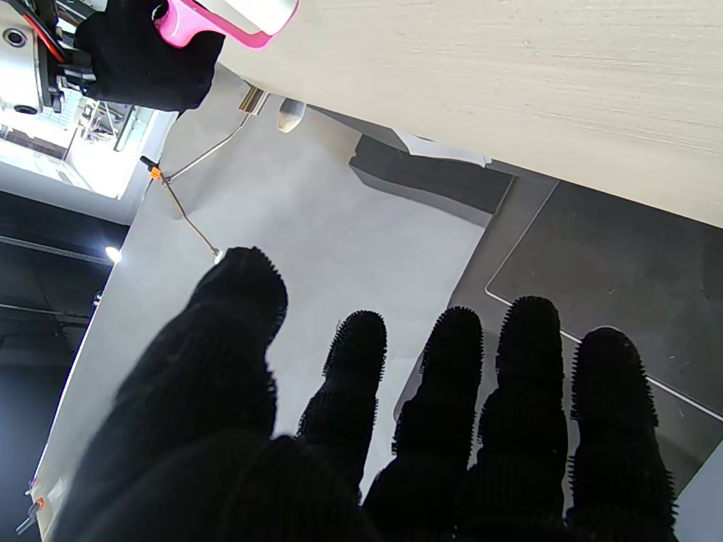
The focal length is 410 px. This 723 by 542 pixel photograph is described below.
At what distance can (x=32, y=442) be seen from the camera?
3.243 metres

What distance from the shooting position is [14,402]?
135.05 inches

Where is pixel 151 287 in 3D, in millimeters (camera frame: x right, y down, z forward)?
(-482, 38, 986)

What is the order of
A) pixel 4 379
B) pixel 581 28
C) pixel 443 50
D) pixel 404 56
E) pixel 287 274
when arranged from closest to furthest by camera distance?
pixel 581 28
pixel 443 50
pixel 404 56
pixel 287 274
pixel 4 379

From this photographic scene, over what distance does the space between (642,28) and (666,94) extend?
0.052 m

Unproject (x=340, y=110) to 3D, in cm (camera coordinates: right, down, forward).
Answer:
(-3.2, -25.3, 66.0)

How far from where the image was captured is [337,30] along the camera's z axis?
1.213ft

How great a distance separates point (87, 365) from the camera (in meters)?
1.056

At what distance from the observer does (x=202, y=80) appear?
0.365 metres

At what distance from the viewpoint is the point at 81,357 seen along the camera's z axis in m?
1.064

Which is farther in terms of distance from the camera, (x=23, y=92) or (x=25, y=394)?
(x=25, y=394)

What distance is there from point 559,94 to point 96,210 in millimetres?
6599

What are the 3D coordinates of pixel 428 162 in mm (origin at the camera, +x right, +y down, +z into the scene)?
(116, -183, 697)

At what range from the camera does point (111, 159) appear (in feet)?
16.658

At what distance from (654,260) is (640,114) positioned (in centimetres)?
24.2

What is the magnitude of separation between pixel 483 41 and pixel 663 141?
13.5 centimetres

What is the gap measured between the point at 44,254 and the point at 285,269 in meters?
5.898

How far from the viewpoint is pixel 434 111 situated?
43.6cm

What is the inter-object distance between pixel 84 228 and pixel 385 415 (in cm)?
627.1

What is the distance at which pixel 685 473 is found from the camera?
13.68 inches

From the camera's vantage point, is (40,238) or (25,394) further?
(40,238)

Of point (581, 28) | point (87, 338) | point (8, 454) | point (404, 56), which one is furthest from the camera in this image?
point (8, 454)

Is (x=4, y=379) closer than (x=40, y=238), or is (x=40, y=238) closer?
(x=4, y=379)
